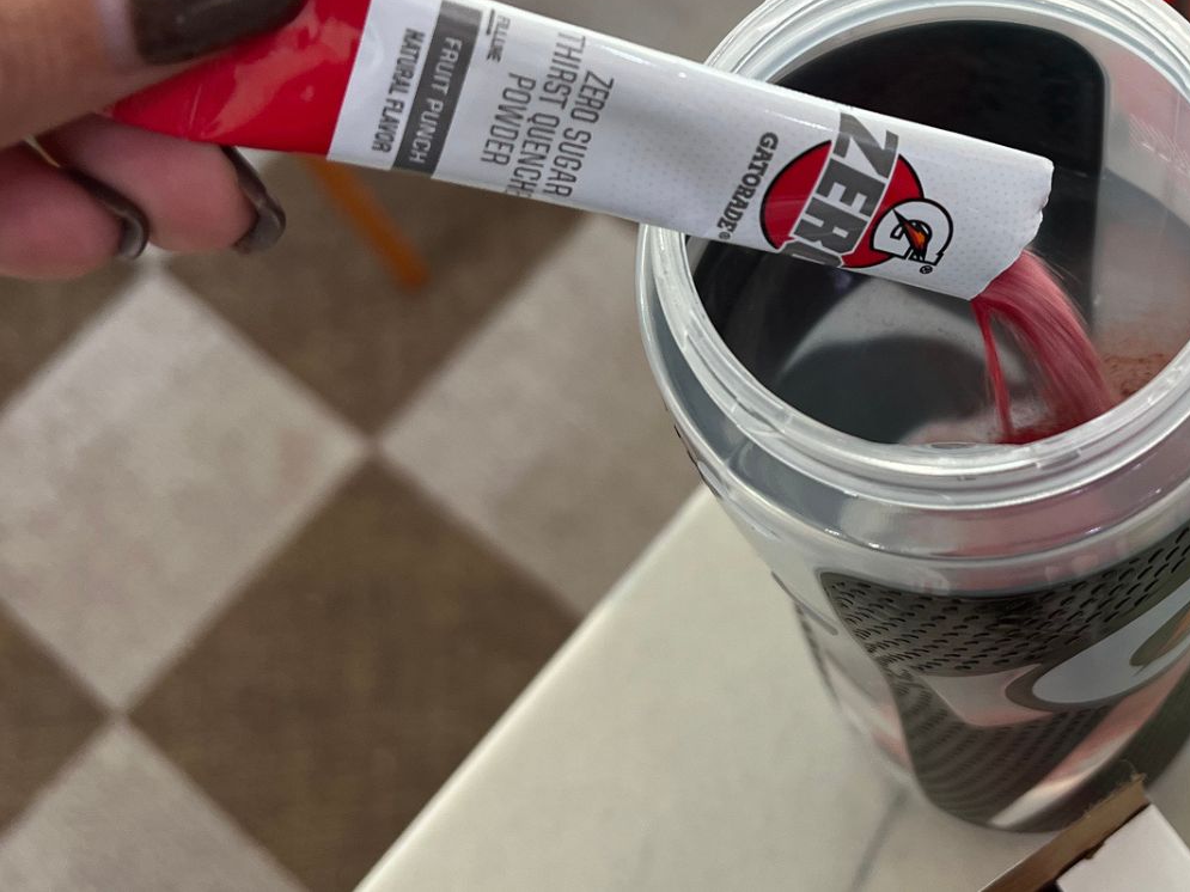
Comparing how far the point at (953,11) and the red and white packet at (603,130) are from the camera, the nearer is the red and white packet at (603,130).
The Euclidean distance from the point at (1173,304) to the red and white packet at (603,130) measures 4.2 inches.
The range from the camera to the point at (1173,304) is 12.6 inches.
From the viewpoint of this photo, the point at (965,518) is 10.6 inches away.
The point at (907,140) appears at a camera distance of 10.6 inches.
